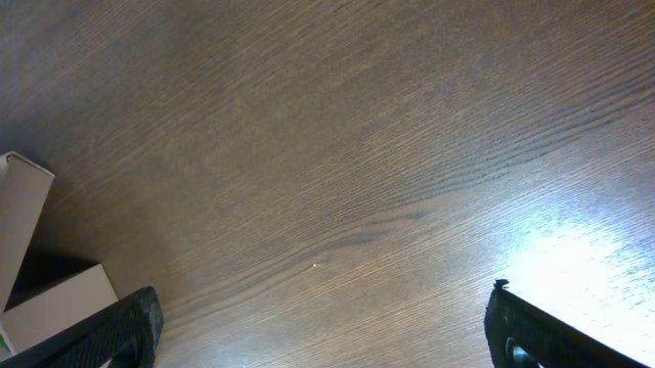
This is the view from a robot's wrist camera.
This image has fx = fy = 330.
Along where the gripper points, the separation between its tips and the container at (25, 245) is 167 millimeters.
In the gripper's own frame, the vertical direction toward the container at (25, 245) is down.
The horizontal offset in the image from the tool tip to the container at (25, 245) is 265 millimeters to the left.
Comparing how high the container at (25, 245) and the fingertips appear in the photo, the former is higher.
